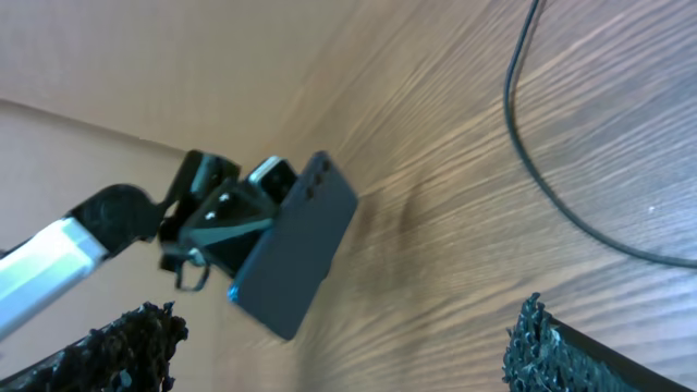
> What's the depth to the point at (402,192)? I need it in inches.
16.4in, roughly.
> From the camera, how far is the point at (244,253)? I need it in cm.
It's roughly 34.5cm from the lens.
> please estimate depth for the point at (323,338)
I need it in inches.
The point at (323,338) sits about 19.5in away.
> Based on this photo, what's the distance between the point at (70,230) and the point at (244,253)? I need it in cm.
Looks like 16.3cm.
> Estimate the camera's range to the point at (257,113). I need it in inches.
I'd say 35.9in.
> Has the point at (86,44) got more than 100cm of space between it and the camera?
no
